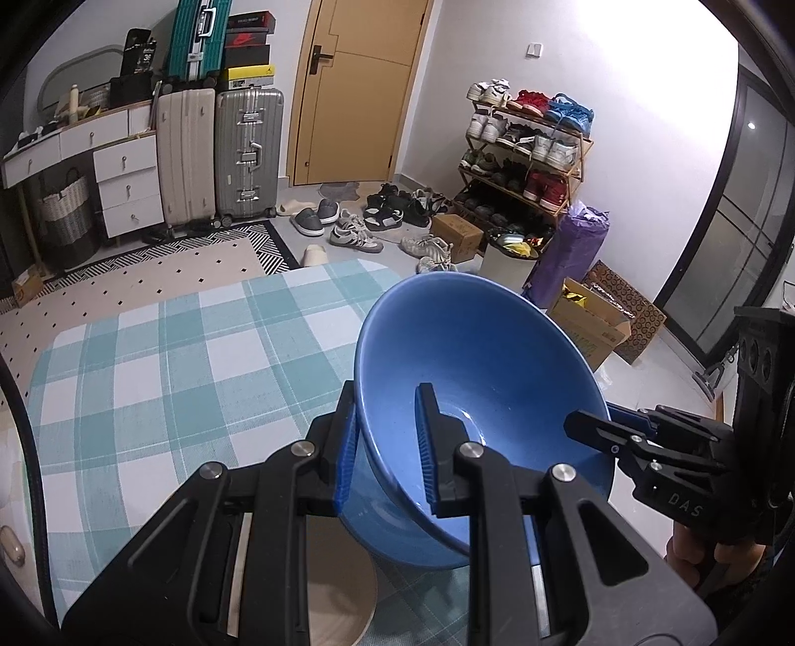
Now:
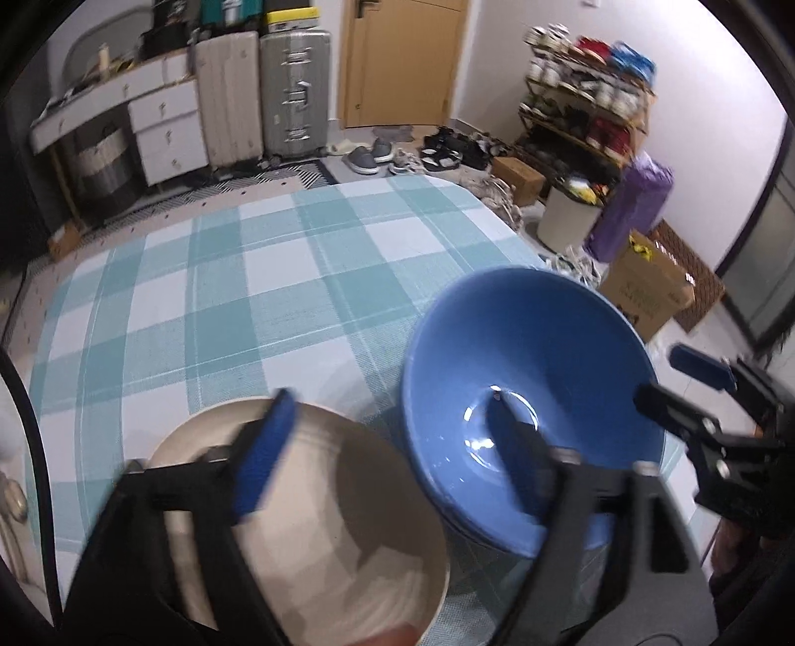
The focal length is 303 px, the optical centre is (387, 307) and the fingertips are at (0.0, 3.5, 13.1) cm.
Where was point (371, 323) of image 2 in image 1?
[311, 405]
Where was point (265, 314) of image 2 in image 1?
[229, 398]
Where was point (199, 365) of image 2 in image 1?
[180, 439]
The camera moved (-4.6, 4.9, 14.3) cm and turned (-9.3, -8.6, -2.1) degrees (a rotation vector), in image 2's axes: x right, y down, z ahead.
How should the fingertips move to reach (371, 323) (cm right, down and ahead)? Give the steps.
In image 1: (311, 405)
Lens distortion: too large to triangulate
Depth by eye ≈ 32.6 cm
Right of the camera = (x − centre x) × depth / focal length = (371 − 387) × 32.6 / 303 = -1.7 cm
Down from the camera = (y − centre y) × depth / focal length = (323 − 307) × 32.6 / 303 = 1.7 cm
From the fingertips = (right, down, depth) − fingertips = (-1.7, 1.7, 32.6) − (0.0, 3.5, 13.1) = (-1.7, -1.8, 19.5) cm
Between the fingers? no
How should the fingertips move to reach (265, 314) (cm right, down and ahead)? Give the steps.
In image 1: (229, 398)
Lens distortion: too large to triangulate
Depth by eye ≈ 31.3 cm
Right of the camera ≈ -13.4 cm
Down from the camera ≈ 0.7 cm
From the fingertips = (right, down, depth) − fingertips = (-13.4, 0.7, 31.3) − (0.0, 3.5, 13.1) = (-13.4, -2.8, 18.2) cm
Between the fingers? no
